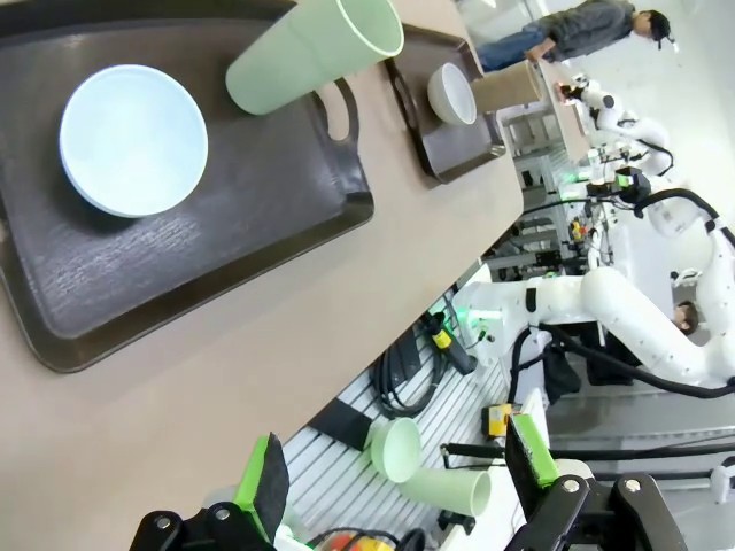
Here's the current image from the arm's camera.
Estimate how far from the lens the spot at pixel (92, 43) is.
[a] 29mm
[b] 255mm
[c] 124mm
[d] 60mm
[b]

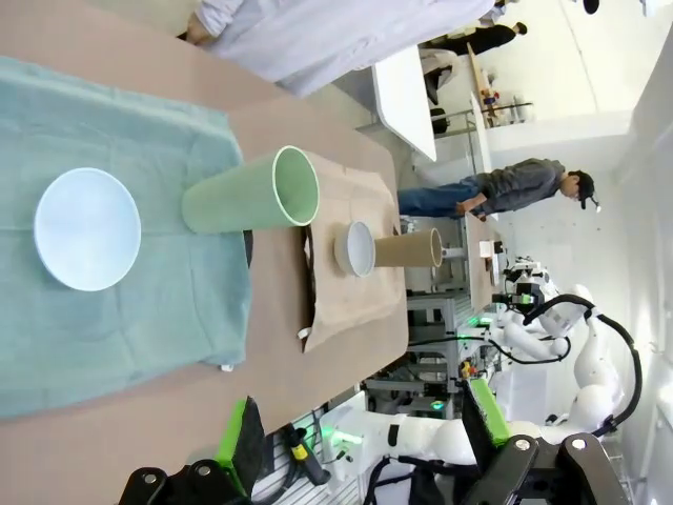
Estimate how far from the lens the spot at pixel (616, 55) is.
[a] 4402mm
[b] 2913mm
[b]

